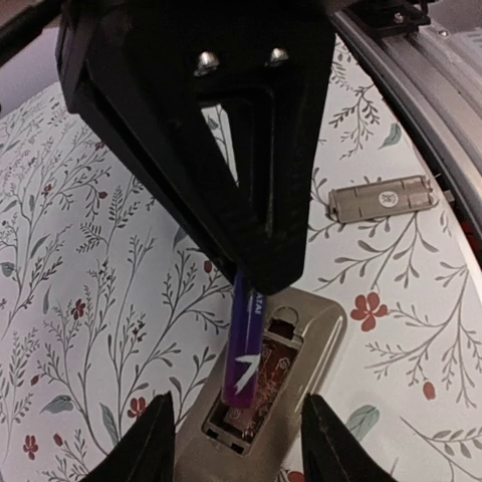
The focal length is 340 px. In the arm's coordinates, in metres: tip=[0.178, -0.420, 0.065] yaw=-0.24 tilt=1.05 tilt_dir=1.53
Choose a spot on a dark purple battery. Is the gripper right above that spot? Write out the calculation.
Dark purple battery: at (243, 348)
Where the gripper would land: (238, 410)
Gap right in the image ≈ 0.005 m
Gap up in the image ≈ 0.017 m
Image right, in the arm's axes = (cos(yaw), sin(yaw)) = (cos(-0.24), sin(-0.24)) = (0.971, -0.238)
Image up, in the arm's axes = (-sin(yaw), cos(yaw)) = (0.238, 0.971)
Move = gap right × image right + gap up × image up = 0.005 × (0.971, -0.238) + 0.017 × (0.238, 0.971) = (0.009, 0.015) m
Goal = tip + move = (0.178, -0.420) + (0.009, 0.015) = (0.187, -0.405) m
Length of the move = √(0.009² + 0.015²) = 0.017 m
Lined up (within 0.02 m)? 0.017 < 0.02, so yes
